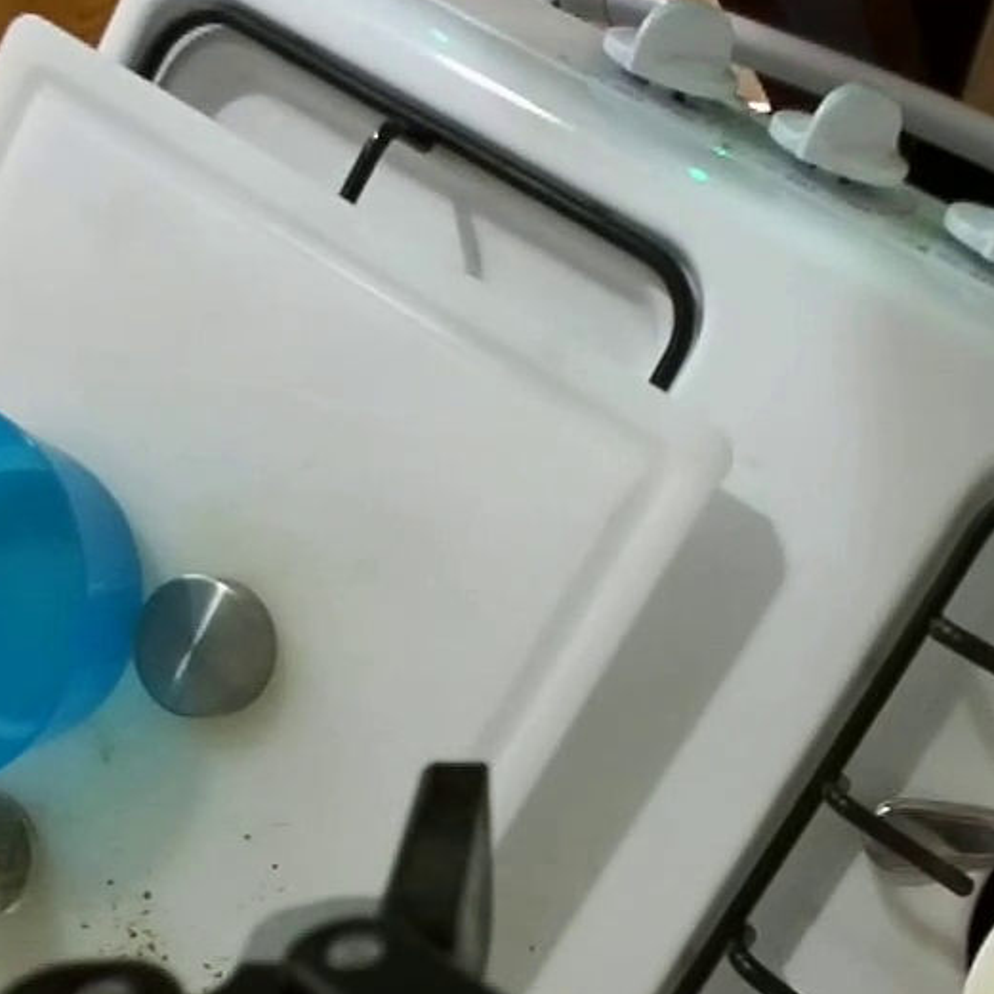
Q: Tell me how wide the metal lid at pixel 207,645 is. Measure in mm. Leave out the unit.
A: 45
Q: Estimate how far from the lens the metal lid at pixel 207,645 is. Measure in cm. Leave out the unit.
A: 43.7
